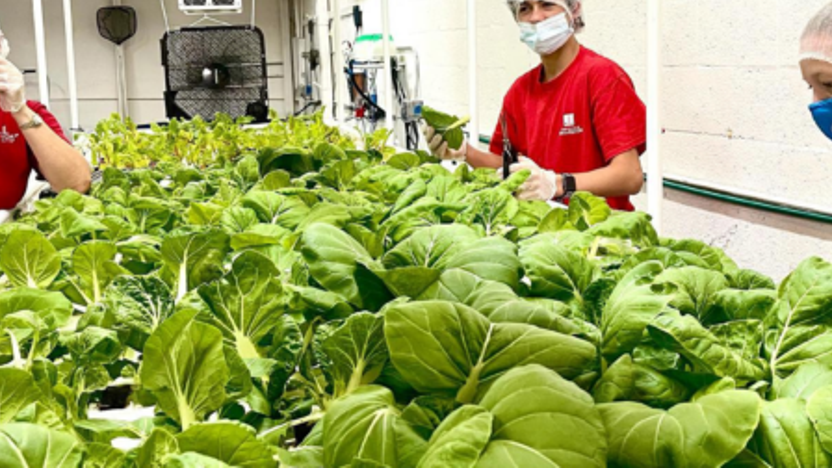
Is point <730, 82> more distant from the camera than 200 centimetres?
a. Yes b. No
a

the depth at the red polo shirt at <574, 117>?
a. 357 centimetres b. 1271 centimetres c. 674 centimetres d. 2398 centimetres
a

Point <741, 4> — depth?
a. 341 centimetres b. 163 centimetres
a

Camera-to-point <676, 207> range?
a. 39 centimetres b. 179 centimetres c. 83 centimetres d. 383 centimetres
d

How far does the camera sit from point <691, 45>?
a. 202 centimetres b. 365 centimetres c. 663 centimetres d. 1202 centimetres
b

